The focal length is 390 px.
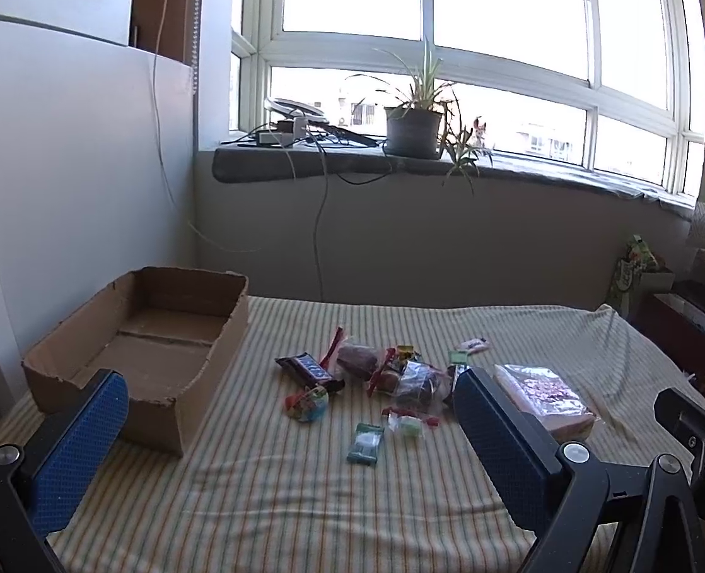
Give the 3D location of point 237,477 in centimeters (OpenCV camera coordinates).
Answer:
(-8.2, 14.8, 26.2)

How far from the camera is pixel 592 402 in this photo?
0.363 m

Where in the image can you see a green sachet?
[366,443]

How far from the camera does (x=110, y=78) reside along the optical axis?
399 millimetres

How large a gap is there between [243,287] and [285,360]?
0.407 ft

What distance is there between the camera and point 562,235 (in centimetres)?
91.6

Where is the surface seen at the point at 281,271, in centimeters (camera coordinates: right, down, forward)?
(-16.5, -3.4, 89.3)

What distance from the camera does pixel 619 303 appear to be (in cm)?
94.4

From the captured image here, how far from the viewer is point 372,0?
129.7cm

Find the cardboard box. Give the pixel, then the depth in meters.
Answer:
(149,351), 0.389 meters

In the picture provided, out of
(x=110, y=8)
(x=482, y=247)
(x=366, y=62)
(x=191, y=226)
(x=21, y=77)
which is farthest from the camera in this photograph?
(x=366, y=62)

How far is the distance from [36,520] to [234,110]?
150.3cm

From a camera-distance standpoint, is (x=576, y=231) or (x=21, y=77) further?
(x=576, y=231)

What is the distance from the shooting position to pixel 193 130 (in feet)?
2.512

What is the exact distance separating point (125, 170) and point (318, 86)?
1.143 m

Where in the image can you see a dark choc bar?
(308, 371)

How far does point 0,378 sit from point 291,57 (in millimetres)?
1497

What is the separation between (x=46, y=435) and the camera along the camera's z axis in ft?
0.203

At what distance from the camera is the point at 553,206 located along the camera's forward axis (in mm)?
885

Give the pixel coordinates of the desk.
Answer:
[287,521]

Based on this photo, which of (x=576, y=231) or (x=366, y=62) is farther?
(x=366, y=62)
